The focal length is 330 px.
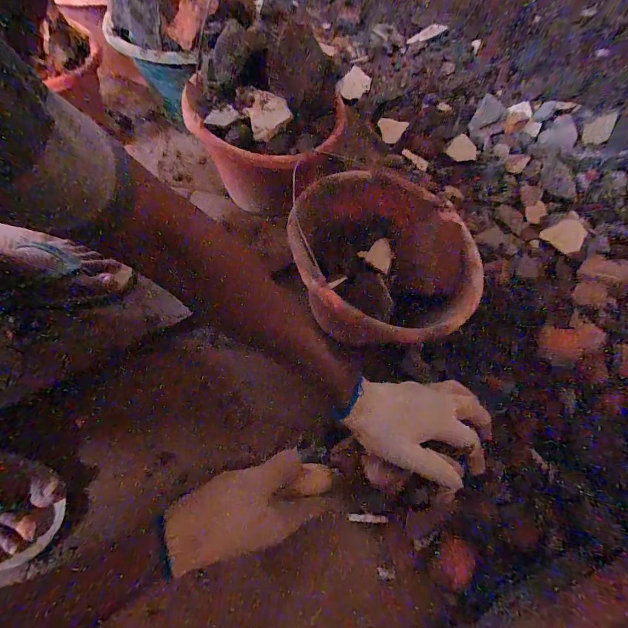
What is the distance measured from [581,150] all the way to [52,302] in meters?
0.966

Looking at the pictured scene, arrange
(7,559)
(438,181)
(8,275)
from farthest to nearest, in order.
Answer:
(438,181), (8,275), (7,559)

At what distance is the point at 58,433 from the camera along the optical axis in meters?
0.427

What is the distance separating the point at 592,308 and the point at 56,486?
2.414 ft

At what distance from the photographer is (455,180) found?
61.1 centimetres

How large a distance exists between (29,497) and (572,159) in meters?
1.007

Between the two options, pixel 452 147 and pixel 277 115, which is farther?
pixel 452 147

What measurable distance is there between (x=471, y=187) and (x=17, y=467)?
78.6 centimetres

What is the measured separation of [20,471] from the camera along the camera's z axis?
0.391 m

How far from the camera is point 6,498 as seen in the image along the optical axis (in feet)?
1.220

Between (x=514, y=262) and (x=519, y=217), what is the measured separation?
113mm

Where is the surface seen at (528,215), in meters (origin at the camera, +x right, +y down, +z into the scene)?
(0.367, -0.168, 0.563)

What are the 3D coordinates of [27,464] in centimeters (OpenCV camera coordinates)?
(-34.6, 18.2, 39.7)

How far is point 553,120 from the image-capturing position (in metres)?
0.686

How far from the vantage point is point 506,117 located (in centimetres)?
66.0

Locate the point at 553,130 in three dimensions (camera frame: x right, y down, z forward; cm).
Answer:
(49.1, -37.5, 67.3)

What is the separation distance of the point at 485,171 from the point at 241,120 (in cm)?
46.1

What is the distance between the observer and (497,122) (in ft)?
2.198

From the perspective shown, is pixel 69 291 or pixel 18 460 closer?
pixel 18 460

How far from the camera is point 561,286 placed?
18.93 inches

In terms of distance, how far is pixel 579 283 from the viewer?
0.483 meters

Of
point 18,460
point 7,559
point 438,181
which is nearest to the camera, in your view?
point 7,559

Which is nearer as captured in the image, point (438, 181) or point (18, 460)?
point (18, 460)
